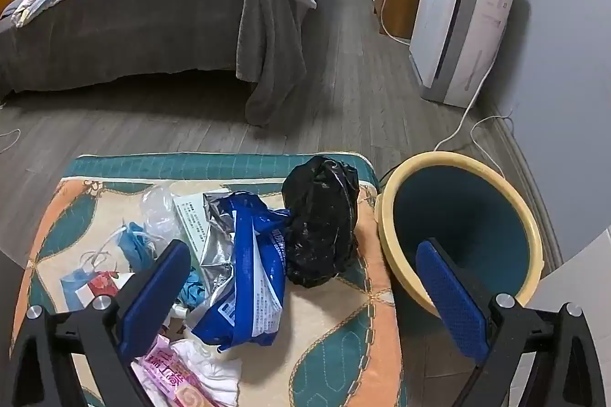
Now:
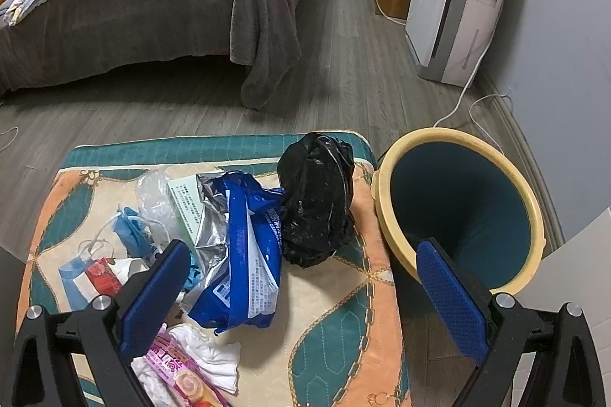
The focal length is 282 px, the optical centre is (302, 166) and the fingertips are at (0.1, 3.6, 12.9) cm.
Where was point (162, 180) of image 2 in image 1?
[168, 197]
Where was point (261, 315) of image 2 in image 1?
[265, 333]
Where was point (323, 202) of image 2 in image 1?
[328, 225]
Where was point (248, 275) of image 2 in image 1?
[253, 295]
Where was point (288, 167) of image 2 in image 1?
[294, 188]
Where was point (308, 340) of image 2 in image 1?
[308, 358]
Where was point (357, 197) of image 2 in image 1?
[361, 220]
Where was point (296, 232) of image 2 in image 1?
[300, 253]
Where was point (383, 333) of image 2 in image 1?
[383, 353]
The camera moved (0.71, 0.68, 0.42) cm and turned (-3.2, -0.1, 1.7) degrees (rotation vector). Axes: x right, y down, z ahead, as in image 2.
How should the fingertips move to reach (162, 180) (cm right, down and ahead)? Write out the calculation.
Same point in image 1: (168, 197)
Lens distortion: too large to triangulate
Depth by eye ≈ 29.1 cm
Right of the camera ≈ -15.9 cm
Down from the camera ≈ 1.6 cm
From the fingertips = (right, down, depth) - fingertips = (-15.9, 1.6, 29.1) - (0.1, 3.6, 12.9) = (-16.0, -2.0, 16.2) cm
Between the fingers? no
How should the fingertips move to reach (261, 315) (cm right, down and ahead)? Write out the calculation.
Same point in image 1: (265, 333)
Lens distortion: large, but it has little effect on this depth
With the camera's turn undone = (265, 333) rotated by (3.2, 0.1, -1.7) degrees = (271, 313)
Parallax in x = 271 - 261 = 10 px
Pixels from centre = 271 - 302 = -31 px
Depth = (focal length · move right - pixels from centre · move ahead) / parallax = (282 · 0.71 - (-31) · 0.42) / 10 = (200.22 - (-13.02)) / 10 = 213.24 / 10 = 21.3 cm
Right of the camera ≈ -3.5 cm
Down from the camera ≈ 12.6 cm
From the fingertips = (right, down, depth) - fingertips = (-3.5, 12.6, 21.3) - (0.1, 3.6, 12.9) = (-3.6, 9.0, 8.4) cm
Between the fingers? no
